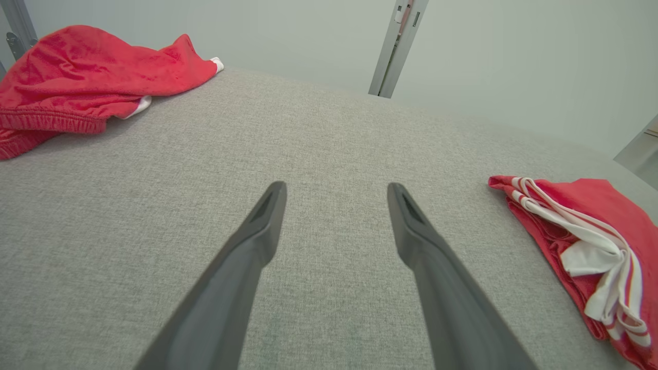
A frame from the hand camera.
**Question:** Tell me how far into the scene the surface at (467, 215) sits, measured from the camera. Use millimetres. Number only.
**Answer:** 244

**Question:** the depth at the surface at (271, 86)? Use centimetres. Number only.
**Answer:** 38.3

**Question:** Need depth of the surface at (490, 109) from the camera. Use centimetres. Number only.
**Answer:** 81.0

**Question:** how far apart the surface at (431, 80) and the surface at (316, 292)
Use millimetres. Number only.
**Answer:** 761

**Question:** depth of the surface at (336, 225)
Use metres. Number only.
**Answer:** 0.206

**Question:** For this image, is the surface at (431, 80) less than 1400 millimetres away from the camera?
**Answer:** yes

